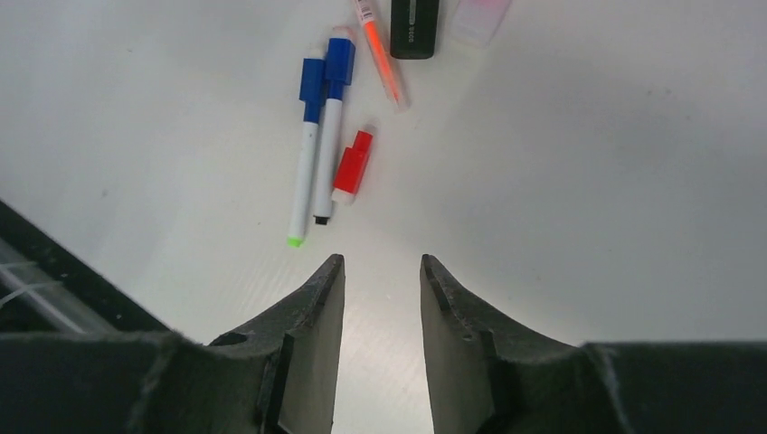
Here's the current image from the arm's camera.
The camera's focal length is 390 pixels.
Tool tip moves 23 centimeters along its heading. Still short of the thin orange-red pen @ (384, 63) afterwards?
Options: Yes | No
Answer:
No
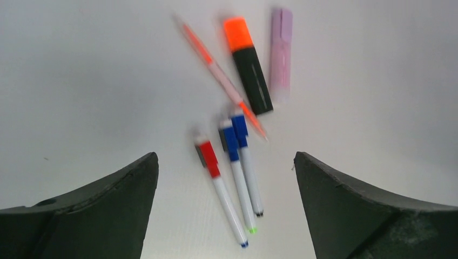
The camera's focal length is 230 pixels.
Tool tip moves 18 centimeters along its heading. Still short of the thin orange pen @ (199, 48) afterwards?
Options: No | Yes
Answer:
No
